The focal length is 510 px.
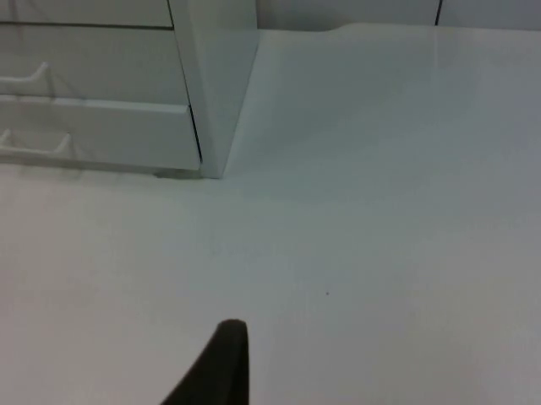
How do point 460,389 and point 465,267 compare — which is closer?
point 460,389

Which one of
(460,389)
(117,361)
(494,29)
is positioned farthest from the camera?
(494,29)

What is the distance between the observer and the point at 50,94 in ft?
1.573

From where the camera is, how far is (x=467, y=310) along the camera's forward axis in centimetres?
43.1

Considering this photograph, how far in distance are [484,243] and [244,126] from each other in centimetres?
29.0

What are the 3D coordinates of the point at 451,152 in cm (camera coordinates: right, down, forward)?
(19.3, -6.9, 54.9)

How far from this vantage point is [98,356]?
1.401ft

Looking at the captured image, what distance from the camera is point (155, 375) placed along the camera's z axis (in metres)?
0.413

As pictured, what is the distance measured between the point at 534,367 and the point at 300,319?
18.3 centimetres

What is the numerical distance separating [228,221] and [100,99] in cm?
16.5

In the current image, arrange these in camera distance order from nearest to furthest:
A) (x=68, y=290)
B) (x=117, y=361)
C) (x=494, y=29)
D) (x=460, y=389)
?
(x=460, y=389) < (x=117, y=361) < (x=68, y=290) < (x=494, y=29)

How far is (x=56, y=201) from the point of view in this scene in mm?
543

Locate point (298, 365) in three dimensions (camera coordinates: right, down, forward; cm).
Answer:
(2.3, 11.8, 41.0)

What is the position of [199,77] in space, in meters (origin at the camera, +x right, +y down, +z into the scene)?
(-0.060, -0.120, 0.443)

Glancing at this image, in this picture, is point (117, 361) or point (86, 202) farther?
point (86, 202)

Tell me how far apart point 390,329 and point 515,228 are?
0.532ft

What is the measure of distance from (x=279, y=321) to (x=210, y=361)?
346mm

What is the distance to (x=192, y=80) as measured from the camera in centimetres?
44.6

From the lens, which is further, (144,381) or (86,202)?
(86,202)

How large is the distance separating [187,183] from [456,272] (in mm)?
281

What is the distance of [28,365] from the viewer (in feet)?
1.398

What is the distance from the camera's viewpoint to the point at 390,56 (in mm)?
667

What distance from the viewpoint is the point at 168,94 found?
463 millimetres
